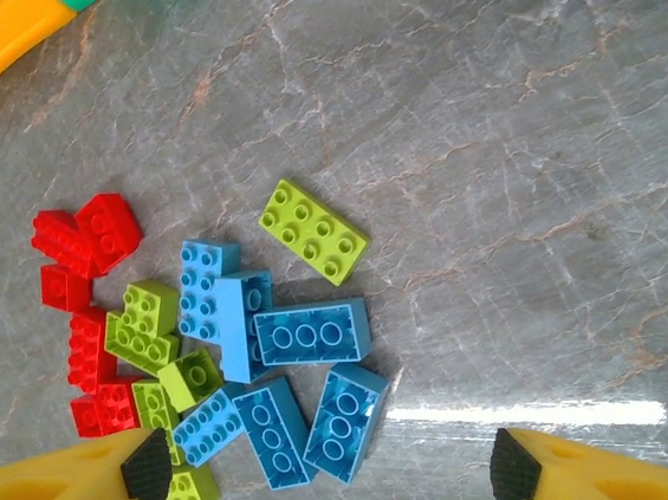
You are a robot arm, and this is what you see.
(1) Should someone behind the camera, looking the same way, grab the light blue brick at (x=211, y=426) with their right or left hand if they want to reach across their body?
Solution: right
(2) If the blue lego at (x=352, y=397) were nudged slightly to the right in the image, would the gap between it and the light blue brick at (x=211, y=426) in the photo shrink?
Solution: no
